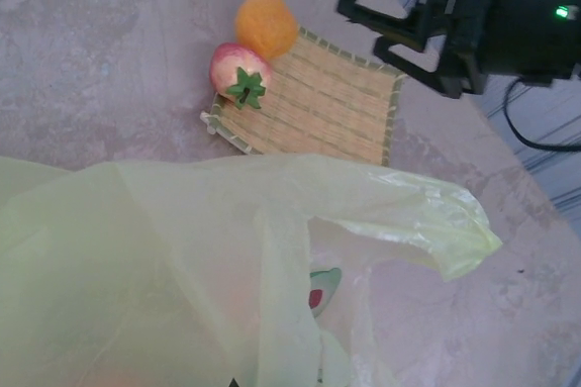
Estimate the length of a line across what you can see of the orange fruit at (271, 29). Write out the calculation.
Physical size ≈ 6.5 cm
Edges: (235, 29), (298, 29)
Size in pixels = 298 - 235 = 63 px
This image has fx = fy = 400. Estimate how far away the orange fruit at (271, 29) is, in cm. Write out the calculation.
Depth = focal length × physical size / size in pixels = 400 × 6.5 / 63 = 41.3 cm
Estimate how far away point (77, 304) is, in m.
0.272
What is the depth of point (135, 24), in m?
0.409
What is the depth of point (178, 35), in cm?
42.5
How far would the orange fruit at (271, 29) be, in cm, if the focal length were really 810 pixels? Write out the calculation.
Depth = focal length × physical size / size in pixels = 810 × 6.5 / 63 = 83.6 cm
